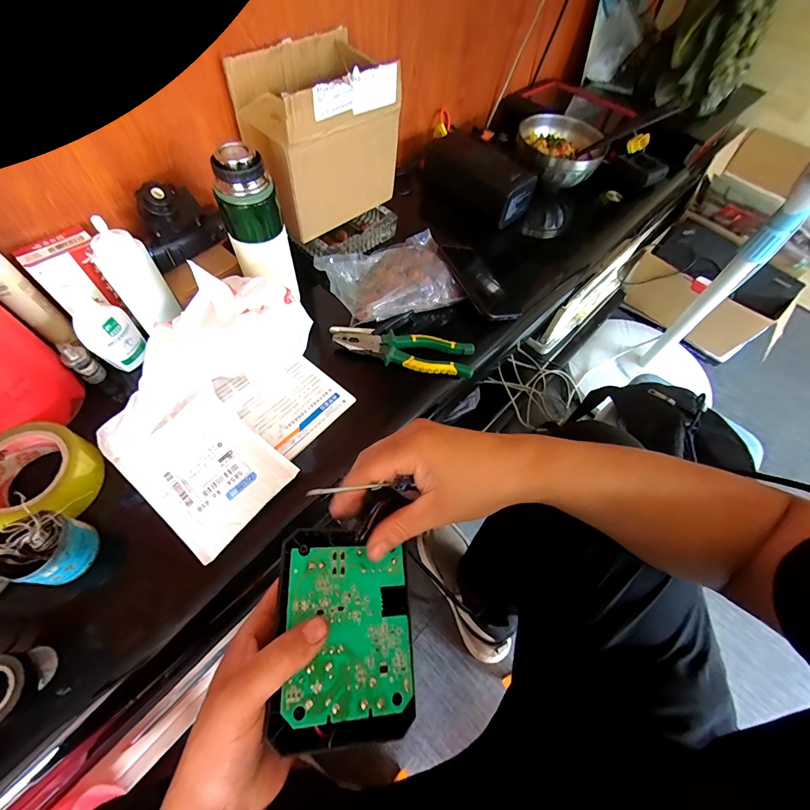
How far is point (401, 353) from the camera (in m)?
0.513
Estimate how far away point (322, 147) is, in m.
0.469
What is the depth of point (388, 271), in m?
0.534
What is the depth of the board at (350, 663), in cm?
25.9
